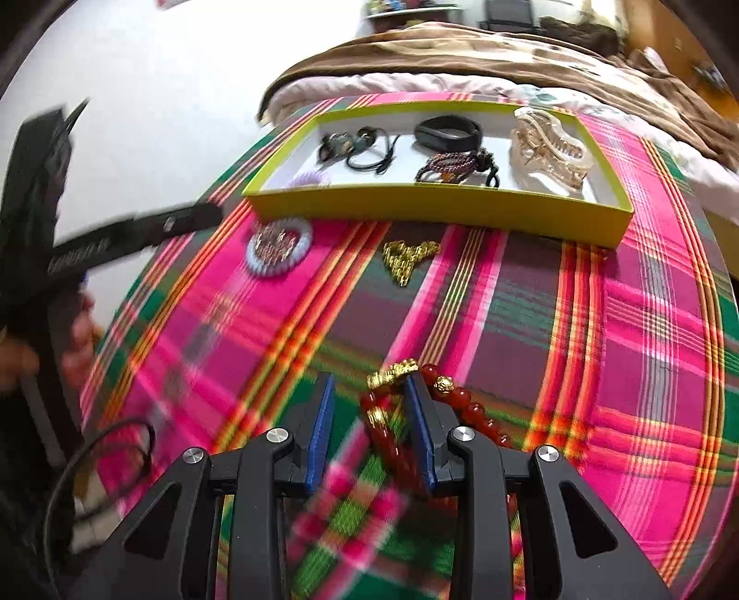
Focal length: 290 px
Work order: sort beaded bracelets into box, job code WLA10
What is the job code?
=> Job code WLA10
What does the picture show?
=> A black gripper reaches toward a red beaded bracelet on a bright plaid cloth, with a shallow box of accessories behind it and a bed in the background.
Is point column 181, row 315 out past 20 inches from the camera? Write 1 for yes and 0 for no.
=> 0
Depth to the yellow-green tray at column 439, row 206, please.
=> It's roughly 6.3 inches from the lens.
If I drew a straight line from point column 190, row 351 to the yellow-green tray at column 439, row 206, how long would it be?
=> 7.6 inches or so.
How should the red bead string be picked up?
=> Gently, without pulling on the string.
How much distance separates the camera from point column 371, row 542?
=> I'd say 3.7 inches.
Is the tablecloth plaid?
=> Yes, the cloth has a colourful plaid pattern.
